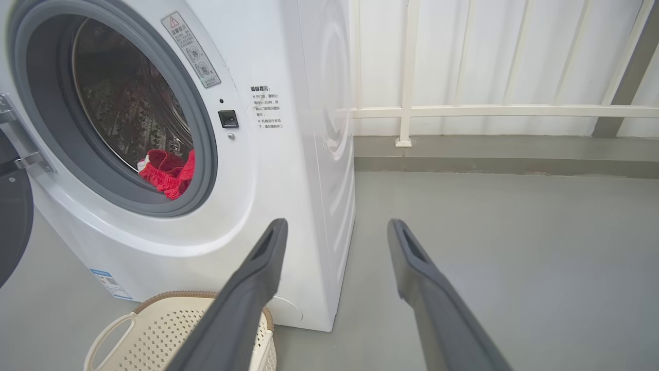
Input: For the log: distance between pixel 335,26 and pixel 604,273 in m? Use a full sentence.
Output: Measured in 3D, the distance from pixel 335,26 to pixel 604,273 is 0.802 meters.
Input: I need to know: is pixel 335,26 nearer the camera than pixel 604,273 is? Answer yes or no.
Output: Yes
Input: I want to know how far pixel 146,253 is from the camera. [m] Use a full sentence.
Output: The distance between the lens and pixel 146,253 is 0.465 meters.
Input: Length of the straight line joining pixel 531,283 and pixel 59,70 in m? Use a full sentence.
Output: The distance of pixel 531,283 from pixel 59,70 is about 0.985 meters.
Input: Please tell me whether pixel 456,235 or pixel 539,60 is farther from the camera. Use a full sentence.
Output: Given pixel 456,235 and pixel 539,60, the farther one from the lens is pixel 539,60.
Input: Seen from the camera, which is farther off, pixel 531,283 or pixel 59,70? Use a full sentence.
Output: Between pixel 531,283 and pixel 59,70, the greater distance from the camera belongs to pixel 531,283.
